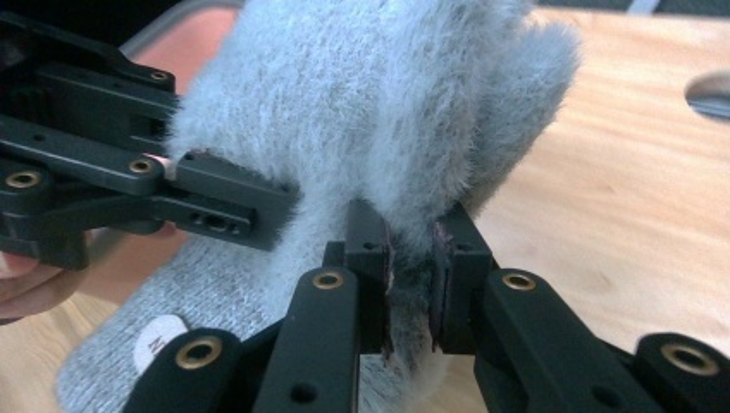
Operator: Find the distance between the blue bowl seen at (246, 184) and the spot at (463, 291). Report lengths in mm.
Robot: Not visible
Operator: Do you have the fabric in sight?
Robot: Yep
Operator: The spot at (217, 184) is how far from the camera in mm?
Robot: Around 85 millimeters
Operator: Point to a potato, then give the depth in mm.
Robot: Not in the image
